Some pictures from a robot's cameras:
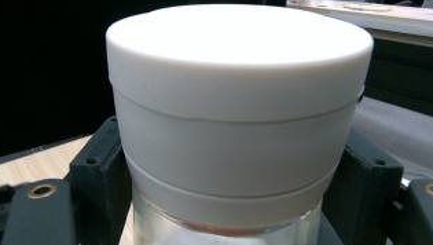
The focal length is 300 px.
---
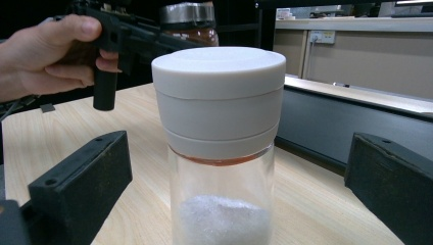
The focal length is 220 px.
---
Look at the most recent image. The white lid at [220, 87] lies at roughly 0.072 m from the camera.
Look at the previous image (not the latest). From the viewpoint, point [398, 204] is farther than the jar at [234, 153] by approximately 0.024 m.
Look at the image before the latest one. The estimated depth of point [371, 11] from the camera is 1.482 m.
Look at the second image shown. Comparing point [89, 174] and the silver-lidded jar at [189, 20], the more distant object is the silver-lidded jar at [189, 20].
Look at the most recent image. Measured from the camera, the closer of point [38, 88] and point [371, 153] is point [371, 153].
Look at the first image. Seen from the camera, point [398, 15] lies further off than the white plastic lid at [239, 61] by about 1.367 m.
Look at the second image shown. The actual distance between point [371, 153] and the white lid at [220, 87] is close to 0.058 m.
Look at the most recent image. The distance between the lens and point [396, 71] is 1.297 m.
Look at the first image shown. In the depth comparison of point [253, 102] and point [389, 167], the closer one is point [253, 102].
